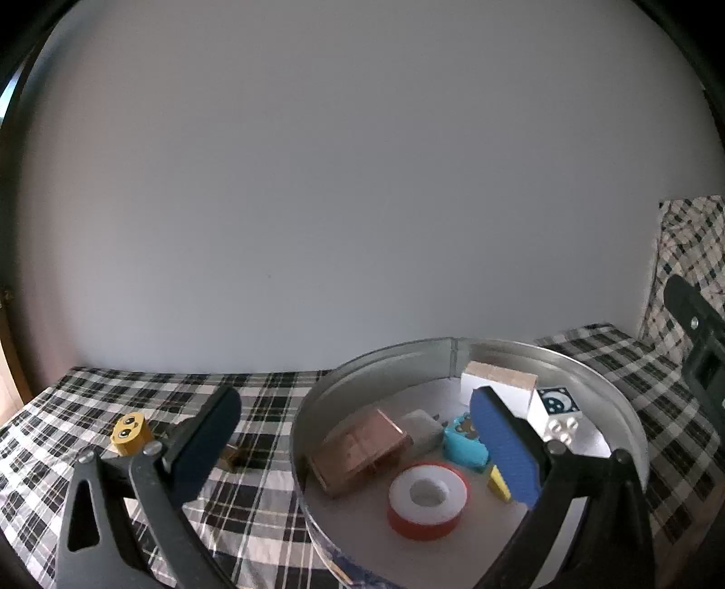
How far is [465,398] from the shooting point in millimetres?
259

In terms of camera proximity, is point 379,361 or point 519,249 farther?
point 519,249

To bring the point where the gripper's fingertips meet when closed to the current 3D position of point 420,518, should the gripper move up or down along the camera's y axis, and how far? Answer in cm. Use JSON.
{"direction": "down", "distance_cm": 8.7}

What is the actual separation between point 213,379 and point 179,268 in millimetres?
168

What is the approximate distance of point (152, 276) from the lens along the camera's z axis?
0.336 metres

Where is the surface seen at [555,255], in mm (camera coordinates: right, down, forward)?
(319, -87, 348)

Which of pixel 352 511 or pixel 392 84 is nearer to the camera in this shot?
pixel 352 511

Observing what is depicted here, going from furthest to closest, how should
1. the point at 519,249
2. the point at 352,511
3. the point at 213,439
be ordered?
the point at 519,249 → the point at 352,511 → the point at 213,439

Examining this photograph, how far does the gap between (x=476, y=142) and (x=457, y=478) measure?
1.238 feet

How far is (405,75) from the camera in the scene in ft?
0.859

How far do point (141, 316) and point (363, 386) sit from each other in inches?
14.52

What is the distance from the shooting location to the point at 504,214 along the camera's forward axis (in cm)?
32.7

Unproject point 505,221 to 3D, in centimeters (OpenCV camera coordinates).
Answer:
(21.0, -12.4, 33.0)

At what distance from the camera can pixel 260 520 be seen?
0.497 ft

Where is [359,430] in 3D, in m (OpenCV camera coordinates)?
(0.004, 0.093, 0.200)

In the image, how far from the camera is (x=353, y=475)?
0.544 ft

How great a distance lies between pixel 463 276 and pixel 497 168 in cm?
16.3

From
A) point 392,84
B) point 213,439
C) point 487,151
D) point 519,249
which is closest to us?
point 213,439

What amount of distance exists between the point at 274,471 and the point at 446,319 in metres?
0.286

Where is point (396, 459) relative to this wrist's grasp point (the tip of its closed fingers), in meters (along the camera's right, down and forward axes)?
(0.031, 0.076, 0.053)

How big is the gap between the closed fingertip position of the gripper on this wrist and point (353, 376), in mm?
128

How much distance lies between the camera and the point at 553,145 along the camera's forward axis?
0.291 m

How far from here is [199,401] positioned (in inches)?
12.03

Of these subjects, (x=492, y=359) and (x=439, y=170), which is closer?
(x=492, y=359)

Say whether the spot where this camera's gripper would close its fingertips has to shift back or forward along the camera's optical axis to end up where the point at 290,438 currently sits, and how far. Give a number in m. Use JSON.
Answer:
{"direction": "forward", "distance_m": 0.025}

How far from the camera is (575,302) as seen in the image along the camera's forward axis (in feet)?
1.234

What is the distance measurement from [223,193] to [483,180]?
0.344m
